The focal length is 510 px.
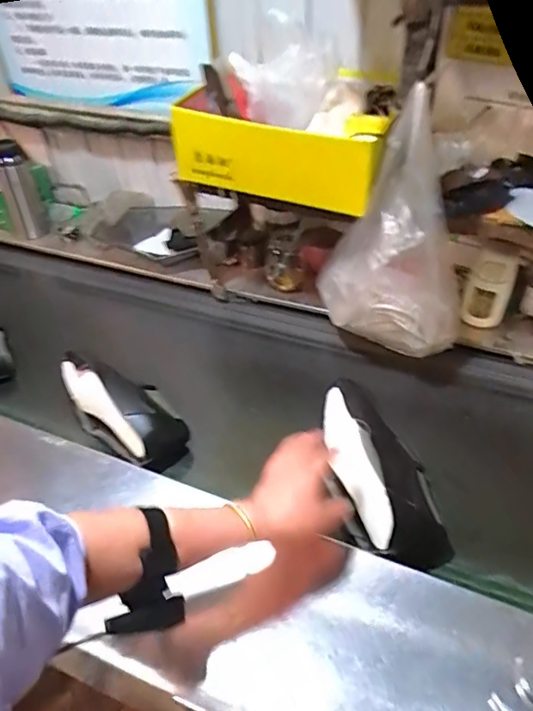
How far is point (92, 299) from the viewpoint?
47.62 inches

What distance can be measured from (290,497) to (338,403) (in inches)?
9.84

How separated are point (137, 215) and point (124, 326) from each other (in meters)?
0.29

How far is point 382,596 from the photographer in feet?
1.90

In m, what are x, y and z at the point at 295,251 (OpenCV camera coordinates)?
(0.062, -0.223, 1.095)

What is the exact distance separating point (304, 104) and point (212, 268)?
0.50m

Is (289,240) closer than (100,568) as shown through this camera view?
No

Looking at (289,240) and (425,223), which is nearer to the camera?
(425,223)

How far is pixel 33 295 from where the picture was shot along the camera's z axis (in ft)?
4.02

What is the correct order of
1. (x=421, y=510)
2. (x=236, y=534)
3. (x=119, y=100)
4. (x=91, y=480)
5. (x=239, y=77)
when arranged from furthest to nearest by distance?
(x=119, y=100)
(x=239, y=77)
(x=91, y=480)
(x=421, y=510)
(x=236, y=534)

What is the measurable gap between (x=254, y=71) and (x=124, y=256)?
1.840 feet

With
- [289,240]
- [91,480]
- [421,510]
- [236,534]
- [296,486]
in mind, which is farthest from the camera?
[289,240]

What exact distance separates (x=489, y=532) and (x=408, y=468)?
14.2 centimetres

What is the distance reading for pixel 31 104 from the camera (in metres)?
1.18

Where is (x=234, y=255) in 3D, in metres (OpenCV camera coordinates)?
(-0.077, -0.239, 1.215)

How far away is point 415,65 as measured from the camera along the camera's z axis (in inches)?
25.86

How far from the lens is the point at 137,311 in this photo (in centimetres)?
124.5

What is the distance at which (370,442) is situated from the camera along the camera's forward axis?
68.6 cm

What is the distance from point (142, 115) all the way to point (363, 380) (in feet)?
2.70

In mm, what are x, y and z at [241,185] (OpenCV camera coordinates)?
(-44, -303, 907)

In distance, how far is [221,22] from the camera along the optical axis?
1.03m

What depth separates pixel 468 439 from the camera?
31.81 inches

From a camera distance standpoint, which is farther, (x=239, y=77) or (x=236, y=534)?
(x=239, y=77)
